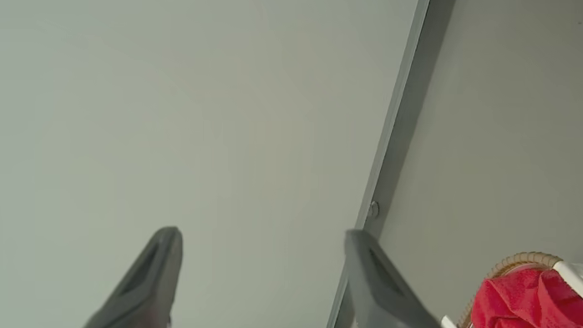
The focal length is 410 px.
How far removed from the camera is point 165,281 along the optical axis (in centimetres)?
9.2

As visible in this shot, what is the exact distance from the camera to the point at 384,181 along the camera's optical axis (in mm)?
917

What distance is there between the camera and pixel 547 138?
561 mm

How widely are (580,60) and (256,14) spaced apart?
43.1 cm

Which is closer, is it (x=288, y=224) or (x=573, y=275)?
(x=573, y=275)

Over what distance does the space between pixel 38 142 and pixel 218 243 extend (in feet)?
1.227

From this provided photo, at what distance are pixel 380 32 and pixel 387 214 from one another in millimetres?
380

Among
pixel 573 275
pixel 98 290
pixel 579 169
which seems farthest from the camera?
pixel 98 290

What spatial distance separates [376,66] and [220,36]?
0.272 m

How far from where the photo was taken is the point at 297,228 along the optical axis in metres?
0.847

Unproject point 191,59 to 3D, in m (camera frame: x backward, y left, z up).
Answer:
(-0.661, 0.159, 0.164)

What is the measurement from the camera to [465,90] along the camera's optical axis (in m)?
0.708

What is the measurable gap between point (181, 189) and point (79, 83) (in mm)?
246

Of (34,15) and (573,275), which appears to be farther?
(34,15)

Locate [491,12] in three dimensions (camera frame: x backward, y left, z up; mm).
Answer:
(-668, -296, 223)

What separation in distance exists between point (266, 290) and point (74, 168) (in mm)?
476

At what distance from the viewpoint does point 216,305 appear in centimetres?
87.9

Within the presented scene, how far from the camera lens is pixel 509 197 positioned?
60.8cm

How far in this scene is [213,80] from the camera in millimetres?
683

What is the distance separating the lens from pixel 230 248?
2.702ft

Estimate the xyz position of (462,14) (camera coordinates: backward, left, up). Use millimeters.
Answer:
(-732, -278, 242)

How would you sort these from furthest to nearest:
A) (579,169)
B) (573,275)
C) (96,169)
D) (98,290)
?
1. (98,290)
2. (96,169)
3. (579,169)
4. (573,275)

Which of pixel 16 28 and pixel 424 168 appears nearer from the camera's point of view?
pixel 16 28
